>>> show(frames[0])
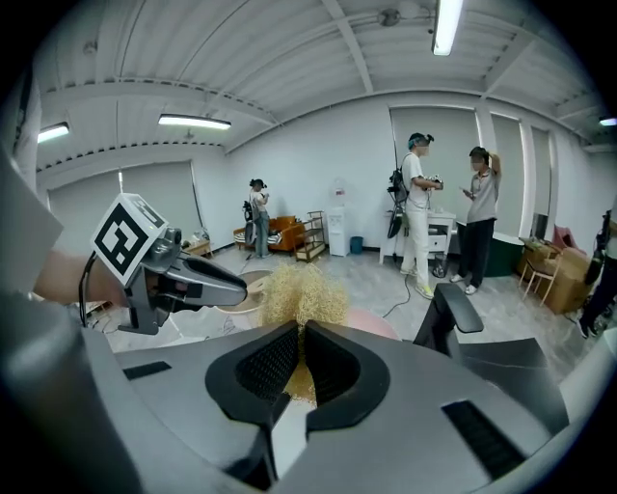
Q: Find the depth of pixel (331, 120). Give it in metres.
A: 1.97 meters
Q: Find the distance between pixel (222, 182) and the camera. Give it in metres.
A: 3.25 meters
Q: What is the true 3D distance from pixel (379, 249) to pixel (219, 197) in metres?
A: 3.83 meters
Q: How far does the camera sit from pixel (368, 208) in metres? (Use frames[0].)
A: 2.27 meters
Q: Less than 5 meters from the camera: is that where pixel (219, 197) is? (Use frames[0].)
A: yes
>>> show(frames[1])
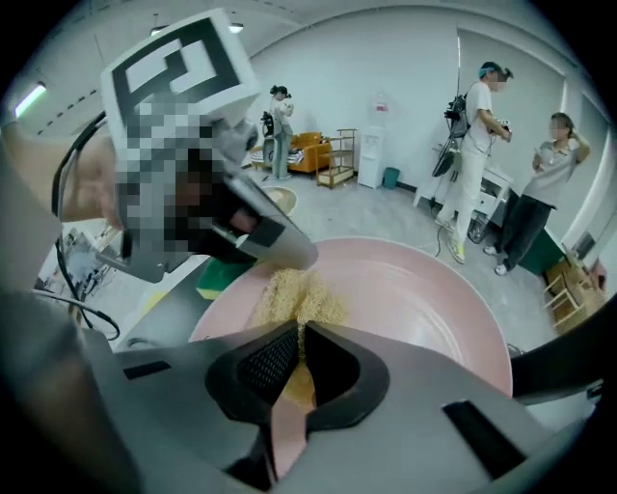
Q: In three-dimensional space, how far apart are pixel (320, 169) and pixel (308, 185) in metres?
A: 0.39 meters
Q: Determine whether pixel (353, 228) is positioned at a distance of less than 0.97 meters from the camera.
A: no
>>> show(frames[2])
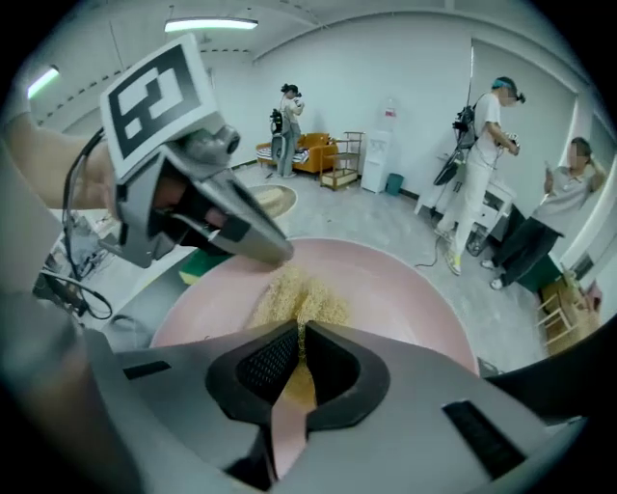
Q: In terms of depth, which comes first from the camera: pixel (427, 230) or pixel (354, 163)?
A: pixel (427, 230)
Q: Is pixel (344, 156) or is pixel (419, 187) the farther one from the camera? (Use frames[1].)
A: pixel (344, 156)
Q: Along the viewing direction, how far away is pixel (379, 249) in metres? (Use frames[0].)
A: 2.42 meters
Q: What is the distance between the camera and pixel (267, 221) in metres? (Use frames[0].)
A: 2.70 meters
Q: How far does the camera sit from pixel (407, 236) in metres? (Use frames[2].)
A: 1.29 meters
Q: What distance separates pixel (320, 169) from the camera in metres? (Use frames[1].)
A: 2.20 meters
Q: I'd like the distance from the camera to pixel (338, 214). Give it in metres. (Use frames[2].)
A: 1.57 meters
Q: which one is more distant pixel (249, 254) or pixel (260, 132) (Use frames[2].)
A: pixel (260, 132)
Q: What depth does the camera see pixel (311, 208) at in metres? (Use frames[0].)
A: 2.72 meters
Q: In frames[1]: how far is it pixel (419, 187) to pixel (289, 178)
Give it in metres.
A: 2.02 meters
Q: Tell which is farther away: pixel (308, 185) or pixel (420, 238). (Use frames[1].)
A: pixel (308, 185)
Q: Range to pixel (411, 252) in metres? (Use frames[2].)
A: 1.16 meters
